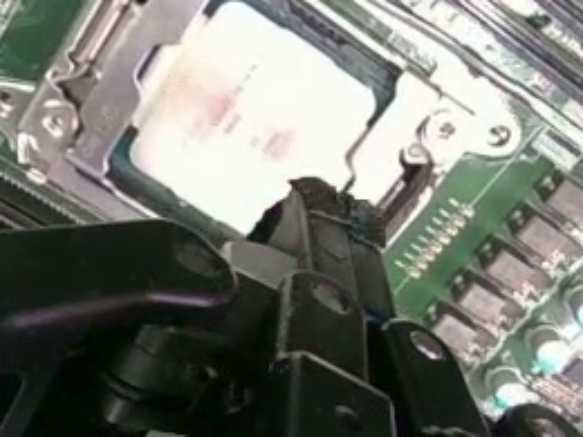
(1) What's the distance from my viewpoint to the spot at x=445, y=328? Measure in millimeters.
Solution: 212
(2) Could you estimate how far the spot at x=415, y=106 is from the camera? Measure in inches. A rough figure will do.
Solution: 7
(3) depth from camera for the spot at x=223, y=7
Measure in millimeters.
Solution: 180
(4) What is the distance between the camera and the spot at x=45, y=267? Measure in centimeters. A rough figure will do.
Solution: 9
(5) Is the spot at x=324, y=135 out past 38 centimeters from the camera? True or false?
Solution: False
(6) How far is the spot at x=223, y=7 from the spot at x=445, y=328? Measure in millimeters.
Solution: 90
